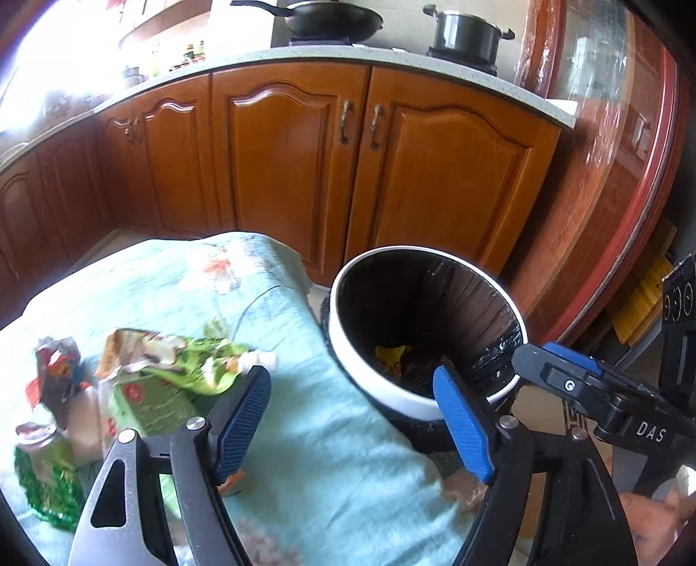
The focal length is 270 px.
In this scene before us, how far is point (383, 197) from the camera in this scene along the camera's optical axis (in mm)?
654

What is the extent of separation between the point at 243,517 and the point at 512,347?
11.24 inches

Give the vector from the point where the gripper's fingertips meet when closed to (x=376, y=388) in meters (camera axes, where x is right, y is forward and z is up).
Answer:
(0.017, 0.050, -0.029)

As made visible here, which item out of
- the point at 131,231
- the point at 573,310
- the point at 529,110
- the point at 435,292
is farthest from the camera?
the point at 131,231

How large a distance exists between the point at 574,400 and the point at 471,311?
23.3cm

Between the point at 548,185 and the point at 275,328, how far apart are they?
0.818 meters

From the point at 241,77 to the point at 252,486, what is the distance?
81.6 cm

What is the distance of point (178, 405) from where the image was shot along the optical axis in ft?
0.447

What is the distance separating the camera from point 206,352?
0.190 meters

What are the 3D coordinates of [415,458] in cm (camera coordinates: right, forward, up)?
(4.5, 16.7, -11.7)

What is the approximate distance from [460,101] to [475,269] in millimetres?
419

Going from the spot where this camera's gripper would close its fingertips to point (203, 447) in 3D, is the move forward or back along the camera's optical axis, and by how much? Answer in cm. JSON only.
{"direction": "back", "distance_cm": 6.7}

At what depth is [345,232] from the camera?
75.0 centimetres

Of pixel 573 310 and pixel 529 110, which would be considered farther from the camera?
pixel 573 310

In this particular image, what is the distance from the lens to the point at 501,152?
0.482 metres

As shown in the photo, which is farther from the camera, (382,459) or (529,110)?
(529,110)

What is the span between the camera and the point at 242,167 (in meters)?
0.687

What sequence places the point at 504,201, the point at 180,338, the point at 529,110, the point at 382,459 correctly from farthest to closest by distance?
the point at 504,201, the point at 529,110, the point at 180,338, the point at 382,459

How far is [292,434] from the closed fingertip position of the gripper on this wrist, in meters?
0.082

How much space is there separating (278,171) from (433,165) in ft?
1.348

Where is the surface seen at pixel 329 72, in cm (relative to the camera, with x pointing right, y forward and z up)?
(-5.3, 45.6, 50.6)

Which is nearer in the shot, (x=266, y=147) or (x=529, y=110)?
(x=529, y=110)

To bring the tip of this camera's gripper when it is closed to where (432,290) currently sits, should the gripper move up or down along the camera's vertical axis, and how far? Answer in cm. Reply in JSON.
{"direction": "up", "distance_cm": 4.2}

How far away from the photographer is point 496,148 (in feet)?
1.575

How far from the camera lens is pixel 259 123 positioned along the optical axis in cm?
58.1

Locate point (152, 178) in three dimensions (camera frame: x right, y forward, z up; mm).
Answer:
(-810, 795, 475)

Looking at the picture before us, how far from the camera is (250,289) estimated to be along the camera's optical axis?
0.868ft
